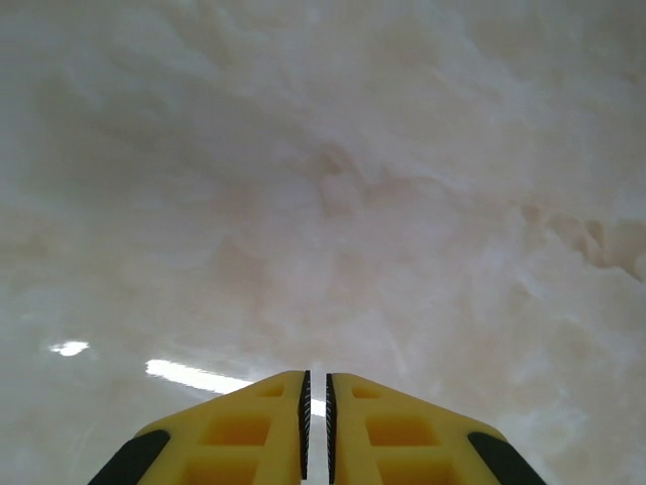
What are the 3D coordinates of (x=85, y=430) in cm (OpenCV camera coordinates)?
(-9.1, 7.3, 15.4)

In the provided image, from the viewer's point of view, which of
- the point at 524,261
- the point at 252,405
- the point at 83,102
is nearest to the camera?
the point at 252,405

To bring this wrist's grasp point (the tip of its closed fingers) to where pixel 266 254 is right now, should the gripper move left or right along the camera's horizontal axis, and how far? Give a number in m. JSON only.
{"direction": "left", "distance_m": 0.020}

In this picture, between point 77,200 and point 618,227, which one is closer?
point 77,200

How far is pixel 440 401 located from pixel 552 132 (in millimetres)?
131

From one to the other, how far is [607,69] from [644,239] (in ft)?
0.275

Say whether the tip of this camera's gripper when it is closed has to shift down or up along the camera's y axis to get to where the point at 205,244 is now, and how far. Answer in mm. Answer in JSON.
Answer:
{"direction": "up", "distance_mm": 35}

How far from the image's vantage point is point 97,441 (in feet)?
0.511

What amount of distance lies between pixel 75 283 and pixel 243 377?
0.074 m

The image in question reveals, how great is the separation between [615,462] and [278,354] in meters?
0.195

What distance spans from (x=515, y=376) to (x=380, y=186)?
0.377ft

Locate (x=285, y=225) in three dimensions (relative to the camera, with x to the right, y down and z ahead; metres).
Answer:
(-0.012, -0.008, 0.158)

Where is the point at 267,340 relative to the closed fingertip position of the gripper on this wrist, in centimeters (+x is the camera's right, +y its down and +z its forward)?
(-2.1, 0.4, 6.9)

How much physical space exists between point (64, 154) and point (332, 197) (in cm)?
9.9

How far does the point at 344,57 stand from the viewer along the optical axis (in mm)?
152

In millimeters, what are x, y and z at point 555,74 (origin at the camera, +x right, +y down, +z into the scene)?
(104, -74, 170)

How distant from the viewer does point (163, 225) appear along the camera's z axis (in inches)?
5.86

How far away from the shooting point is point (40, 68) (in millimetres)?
134

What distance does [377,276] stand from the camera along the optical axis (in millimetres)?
168

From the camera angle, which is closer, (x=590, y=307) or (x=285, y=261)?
(x=285, y=261)

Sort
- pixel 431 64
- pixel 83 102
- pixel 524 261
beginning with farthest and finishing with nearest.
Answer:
1. pixel 524 261
2. pixel 431 64
3. pixel 83 102

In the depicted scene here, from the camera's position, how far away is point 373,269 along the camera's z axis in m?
0.167

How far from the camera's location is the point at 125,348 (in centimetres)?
15.3

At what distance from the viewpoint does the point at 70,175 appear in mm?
140

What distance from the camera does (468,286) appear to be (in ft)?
0.582

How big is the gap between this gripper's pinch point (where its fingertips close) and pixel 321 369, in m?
0.078
